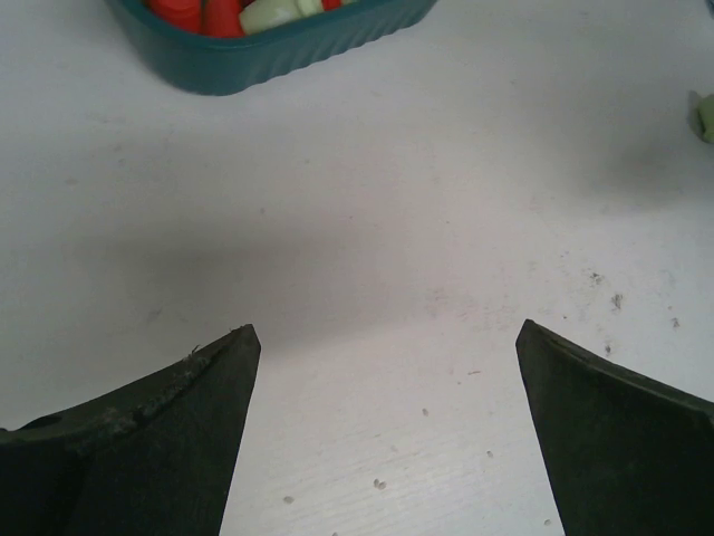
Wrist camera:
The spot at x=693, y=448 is twenty centimetres above the work surface.
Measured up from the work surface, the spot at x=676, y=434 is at twenty centimetres.
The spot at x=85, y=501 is eighteen centimetres above the work surface.
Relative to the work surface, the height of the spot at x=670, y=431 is twenty centimetres.
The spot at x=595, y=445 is eighteen centimetres above the work surface.
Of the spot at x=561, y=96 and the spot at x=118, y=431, the spot at x=118, y=431 is higher.
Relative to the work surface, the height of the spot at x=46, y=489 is nineteen centimetres.
